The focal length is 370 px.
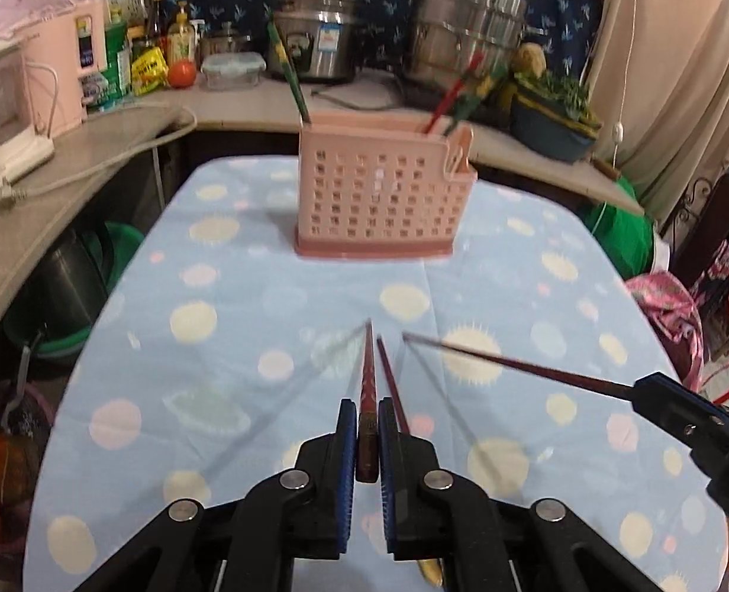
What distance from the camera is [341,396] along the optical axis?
280mm

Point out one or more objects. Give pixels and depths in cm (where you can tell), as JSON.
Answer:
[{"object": "pink utensil basket", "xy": [377, 203], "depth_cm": 35.8}, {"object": "dark red chopstick", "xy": [366, 367]}, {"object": "pink appliance", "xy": [63, 67]}]

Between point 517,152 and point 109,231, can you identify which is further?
point 517,152

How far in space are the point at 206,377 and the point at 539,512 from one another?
0.27 metres

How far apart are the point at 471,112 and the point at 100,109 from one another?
85.9 centimetres

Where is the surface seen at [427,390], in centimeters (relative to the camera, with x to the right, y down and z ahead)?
(5.3, 7.9, 29.5)

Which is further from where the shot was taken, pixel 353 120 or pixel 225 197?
pixel 225 197

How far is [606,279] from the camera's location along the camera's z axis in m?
0.47

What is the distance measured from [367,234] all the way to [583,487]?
329 millimetres

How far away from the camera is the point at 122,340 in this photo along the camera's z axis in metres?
0.28

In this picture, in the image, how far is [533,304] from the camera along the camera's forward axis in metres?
0.39

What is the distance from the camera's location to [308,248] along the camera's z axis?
15.33 inches

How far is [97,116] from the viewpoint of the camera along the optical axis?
1.627ft

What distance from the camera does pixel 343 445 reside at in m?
0.09

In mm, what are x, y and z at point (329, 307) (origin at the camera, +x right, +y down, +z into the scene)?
(-33, 11, 345)

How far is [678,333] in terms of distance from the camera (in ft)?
2.67

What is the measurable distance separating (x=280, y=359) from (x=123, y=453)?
0.505ft

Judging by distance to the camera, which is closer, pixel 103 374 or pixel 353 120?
pixel 103 374
